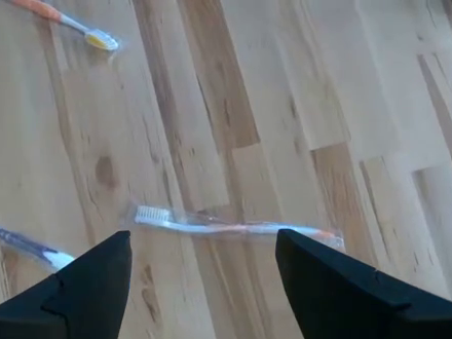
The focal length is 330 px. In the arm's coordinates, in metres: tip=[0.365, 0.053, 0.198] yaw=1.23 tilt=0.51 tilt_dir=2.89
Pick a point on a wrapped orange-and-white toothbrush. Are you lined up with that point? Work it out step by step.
Wrapped orange-and-white toothbrush: pixel (228, 225)
Spot straight below the gripper: (199, 236)
Gap right in the picture ~ 0.027 m
Gap up in the picture ~ 0.011 m
Picture right, in the arm's axes = (cos(yaw), sin(yaw)) = (cos(1.23), sin(1.23)) = (0.334, 0.942)
Picture up, in the arm's axes = (-sin(yaw), cos(yaw)) = (-0.942, 0.334)
Move = gap right * picture right + gap up * picture up = 0.027 * (0.334, 0.942) + 0.011 * (-0.942, 0.334) = (-0.001, 0.029) m
Target = tip + move = (0.365, 0.053) + (-0.001, 0.029) = (0.364, 0.082) m
Distance to move = sqrt((-0.001)**2 + 0.029**2) = 0.029 m
Lined up (within 0.02 m)? 0.029 >= 0.02, so no
